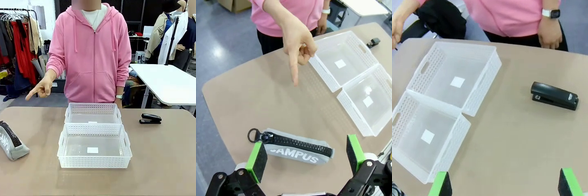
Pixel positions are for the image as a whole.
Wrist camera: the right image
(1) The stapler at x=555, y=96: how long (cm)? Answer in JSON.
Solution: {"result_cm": 11.7}
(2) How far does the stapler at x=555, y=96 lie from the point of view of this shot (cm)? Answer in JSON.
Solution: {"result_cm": 46.8}
